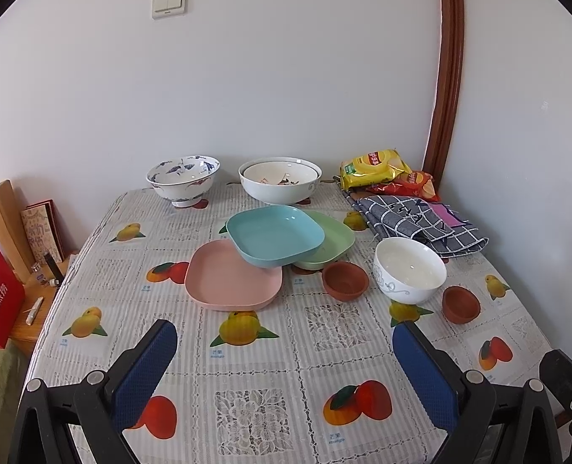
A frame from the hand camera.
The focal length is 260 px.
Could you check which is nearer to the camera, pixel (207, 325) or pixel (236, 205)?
Pixel (207, 325).
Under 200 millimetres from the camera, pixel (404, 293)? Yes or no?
No.
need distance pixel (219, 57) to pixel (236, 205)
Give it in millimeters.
~397 millimetres.
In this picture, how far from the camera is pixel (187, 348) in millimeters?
~289 millimetres.
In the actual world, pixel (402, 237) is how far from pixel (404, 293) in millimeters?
~143 millimetres.
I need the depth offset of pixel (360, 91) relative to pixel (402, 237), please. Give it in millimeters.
~203 millimetres.
